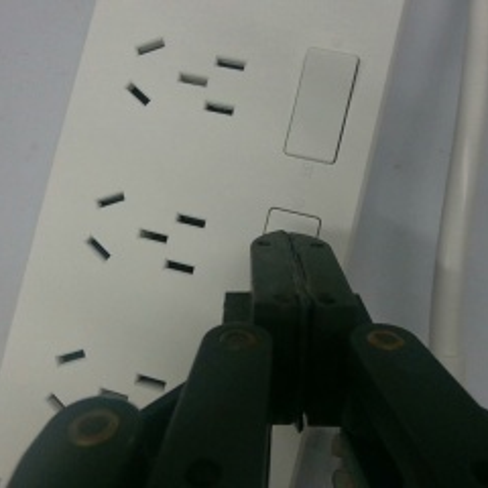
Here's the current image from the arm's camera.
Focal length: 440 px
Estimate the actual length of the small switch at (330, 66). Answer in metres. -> About 0.029 m
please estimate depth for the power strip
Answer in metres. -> About 0.120 m
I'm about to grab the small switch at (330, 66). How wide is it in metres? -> About 0.013 m
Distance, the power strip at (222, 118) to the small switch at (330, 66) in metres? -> About 0.032 m
